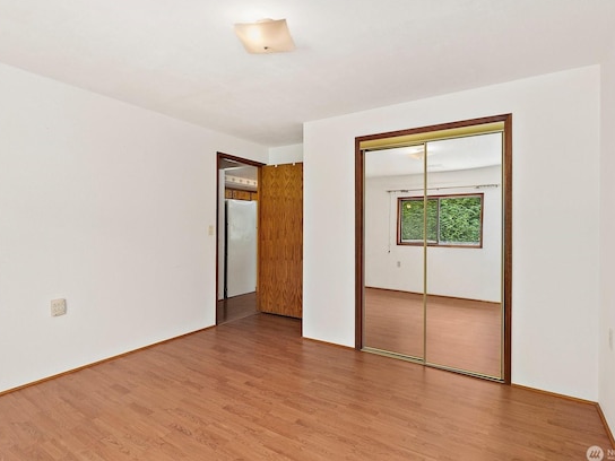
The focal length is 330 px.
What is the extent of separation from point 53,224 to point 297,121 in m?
2.60

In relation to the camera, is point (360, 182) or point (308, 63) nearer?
point (308, 63)

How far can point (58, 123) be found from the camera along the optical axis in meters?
2.85

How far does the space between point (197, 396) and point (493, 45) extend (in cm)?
328

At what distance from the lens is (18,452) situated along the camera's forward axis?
1.90 m

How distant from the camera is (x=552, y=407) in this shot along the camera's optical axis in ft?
7.77

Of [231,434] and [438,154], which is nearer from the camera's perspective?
[231,434]

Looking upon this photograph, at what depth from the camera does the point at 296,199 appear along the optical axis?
4.68 metres

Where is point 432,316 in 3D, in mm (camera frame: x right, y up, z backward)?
(1385, -959, -3657)

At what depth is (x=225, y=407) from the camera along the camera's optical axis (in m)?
2.37

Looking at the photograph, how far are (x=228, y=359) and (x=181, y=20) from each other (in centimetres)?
281

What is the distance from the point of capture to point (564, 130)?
254 centimetres

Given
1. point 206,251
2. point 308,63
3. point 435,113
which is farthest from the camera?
point 206,251

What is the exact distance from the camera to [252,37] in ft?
6.47

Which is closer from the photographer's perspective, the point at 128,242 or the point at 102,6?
the point at 102,6

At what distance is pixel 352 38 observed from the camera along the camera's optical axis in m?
2.14

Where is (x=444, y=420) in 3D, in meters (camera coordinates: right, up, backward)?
(0.92, -1.28, -2.21)

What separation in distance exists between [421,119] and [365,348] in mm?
2403

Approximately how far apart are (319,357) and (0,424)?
95.3 inches

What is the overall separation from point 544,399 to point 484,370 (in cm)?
49

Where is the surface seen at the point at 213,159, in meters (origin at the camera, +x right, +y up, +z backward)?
(-1.22, 0.91, -4.29)

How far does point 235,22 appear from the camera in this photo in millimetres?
1973

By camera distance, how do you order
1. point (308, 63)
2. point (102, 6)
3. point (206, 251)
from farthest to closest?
point (206, 251) → point (308, 63) → point (102, 6)
